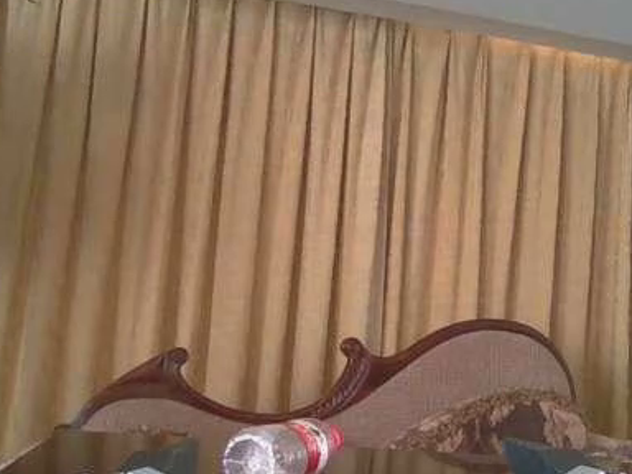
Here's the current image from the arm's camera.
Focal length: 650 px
Say which is nearer to the lens: the point at (517, 410) or the point at (613, 2). Use a full sentence. -> Of the point at (517, 410) and the point at (613, 2), the lower depth value goes to the point at (517, 410).
closest to cam between the point at (374, 438) and the point at (397, 287)? Use a full sentence. -> In this photo, of the point at (374, 438) and the point at (397, 287), the one closer to the camera is the point at (374, 438).
Tell me the distance from the camera to the point at (344, 315). A rough figure will do. Use a full sentence. -> From where the picture was taken, the point at (344, 315) is about 9 feet away.
Depth of the point at (348, 134) from the viewer? A rough figure will do. Use a full sentence. -> Relative to the camera, the point at (348, 134) sits at a depth of 9 feet.
